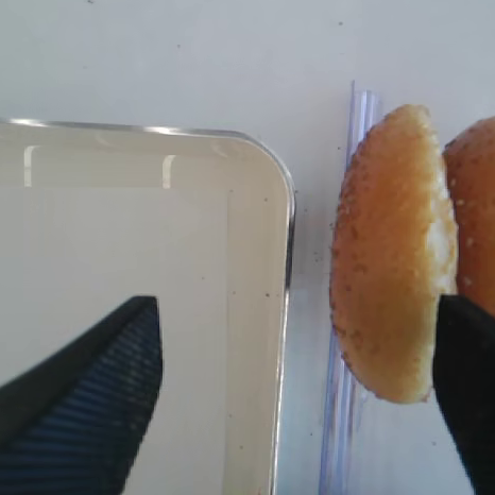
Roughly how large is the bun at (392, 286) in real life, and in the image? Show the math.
Physical size ≈ 8.4 cm
Edges: (387, 399), (401, 107)
Apparent size = √((401 − 387)² + (399 − 107)²) = 292 px
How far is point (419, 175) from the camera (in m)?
0.132
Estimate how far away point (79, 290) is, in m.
0.246
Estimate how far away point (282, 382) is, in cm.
23.9
